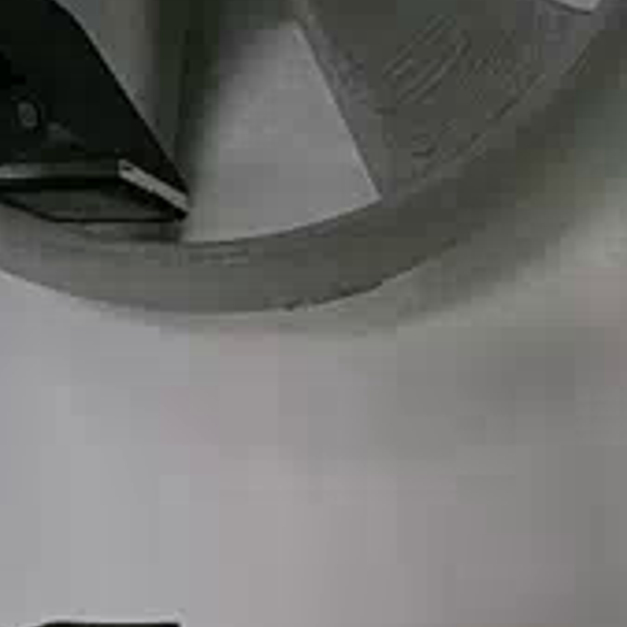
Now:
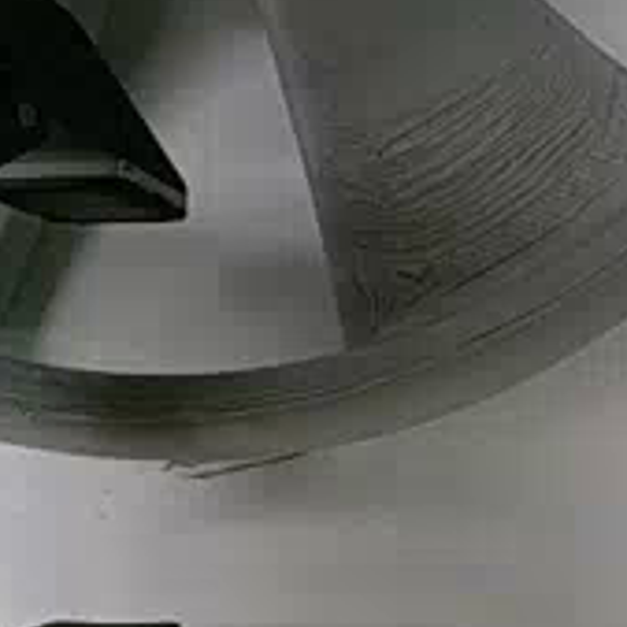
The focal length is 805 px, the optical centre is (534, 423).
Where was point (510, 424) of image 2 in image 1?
[508, 254]
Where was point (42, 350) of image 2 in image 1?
[179, 269]
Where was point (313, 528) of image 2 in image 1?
[388, 353]
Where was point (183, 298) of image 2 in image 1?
[266, 214]
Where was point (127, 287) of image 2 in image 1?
[227, 215]
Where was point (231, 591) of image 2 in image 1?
[342, 407]
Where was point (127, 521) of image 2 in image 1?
[260, 374]
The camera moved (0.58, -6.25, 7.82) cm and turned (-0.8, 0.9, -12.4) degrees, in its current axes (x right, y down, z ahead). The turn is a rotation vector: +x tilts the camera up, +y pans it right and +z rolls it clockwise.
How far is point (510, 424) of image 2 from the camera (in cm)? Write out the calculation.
In image 1: (508, 254)
Lens distortion: small
Without the rotation = (508, 254) rotated by (0.8, -0.9, 12.4) degrees = (534, 239)
Disparity in y = 239 - 424 = -185 px
Pixels from centre = 239 - 423 = -184 px
Depth = (focal length * move down - pixels from centre * move ahead) / disparity = (805 * (-6.25) - (-184) * 7.82) / (-185) = (-5031.25 - (-1438.88)) / (-185) = -3592.37 / (-185) = 19.4 cm
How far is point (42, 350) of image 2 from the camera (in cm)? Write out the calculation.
In image 1: (179, 269)
Lens distortion: small
Without the rotation = (179, 269) rotated by (0.8, -0.9, 12.4) degrees = (206, 181)
Disparity in y = 181 - 350 = -169 px
Pixels from centre = 181 - 423 = -242 px
Depth = (focal length * move down - pixels from centre * move ahead) / disparity = (805 * (-6.25) - (-242) * 7.82) / (-169) = (-5031.25 - (-1892.44)) / (-169) = -3138.81 / (-169) = 18.6 cm
